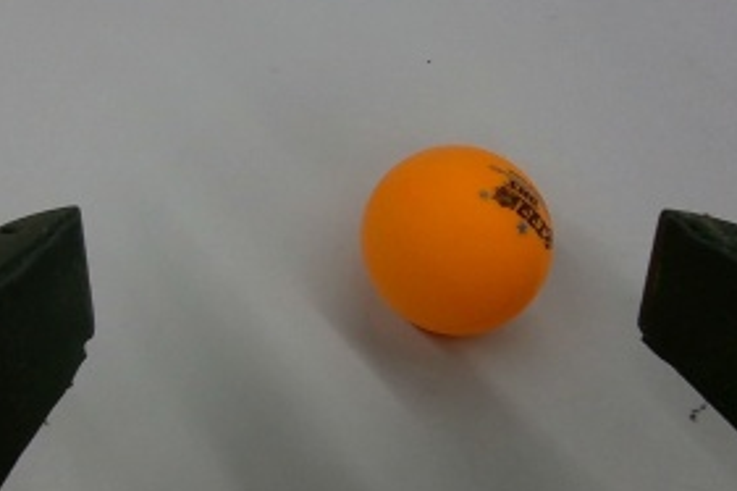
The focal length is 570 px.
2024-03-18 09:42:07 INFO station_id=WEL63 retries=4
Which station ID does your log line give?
The log line gives the station ID as WEL63.
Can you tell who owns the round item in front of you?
No, I can't tell who owns it from the photo.
Tell me the width of the ball at <457, 240> in the real world. (Unit: centimeters) Number only.
3.7
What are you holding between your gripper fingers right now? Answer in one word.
Nothing
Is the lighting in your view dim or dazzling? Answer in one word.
Dim
